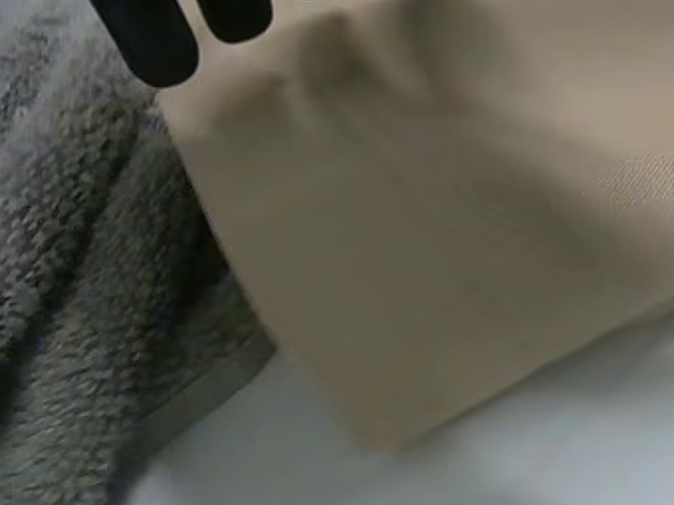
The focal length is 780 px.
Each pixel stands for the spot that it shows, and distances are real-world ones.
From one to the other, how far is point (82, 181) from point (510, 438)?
0.328ft

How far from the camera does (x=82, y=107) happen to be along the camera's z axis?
0.571 ft

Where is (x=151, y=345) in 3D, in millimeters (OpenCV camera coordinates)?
(-36, 18, 159)

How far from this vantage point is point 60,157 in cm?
16.6

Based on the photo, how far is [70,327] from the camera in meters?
0.16

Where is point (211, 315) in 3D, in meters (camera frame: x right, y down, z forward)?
(-0.025, 0.013, 0.166)

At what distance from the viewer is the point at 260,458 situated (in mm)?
148

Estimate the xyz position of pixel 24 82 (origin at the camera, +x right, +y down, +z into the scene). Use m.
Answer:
(-0.070, -0.039, 0.182)

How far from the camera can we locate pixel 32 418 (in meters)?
0.15

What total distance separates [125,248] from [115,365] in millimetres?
24

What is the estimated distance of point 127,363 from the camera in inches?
6.15

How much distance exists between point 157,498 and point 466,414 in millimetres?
59

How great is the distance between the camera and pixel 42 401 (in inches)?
5.90

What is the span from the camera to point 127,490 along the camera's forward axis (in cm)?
15.4

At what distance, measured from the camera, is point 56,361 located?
6.03 inches
